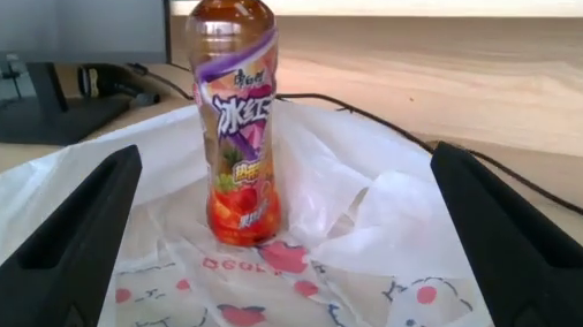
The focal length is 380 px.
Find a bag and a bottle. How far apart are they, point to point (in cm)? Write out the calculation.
Bag: pixel (356, 251), depth: about 28.0 cm
Bottle: pixel (235, 114), depth: about 26.2 cm
Offset in the image plane: about 13.3 cm
Depth offset = 28.0 - 26.2 = 1.8 cm
Straight-line distance = sqrt(offset in the image plane^2 + depth offset^2) = sqrt(13.3^2 + 1.8^2) = 13.4 cm
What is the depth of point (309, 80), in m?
0.562
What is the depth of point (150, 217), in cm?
35.5
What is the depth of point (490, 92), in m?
0.454
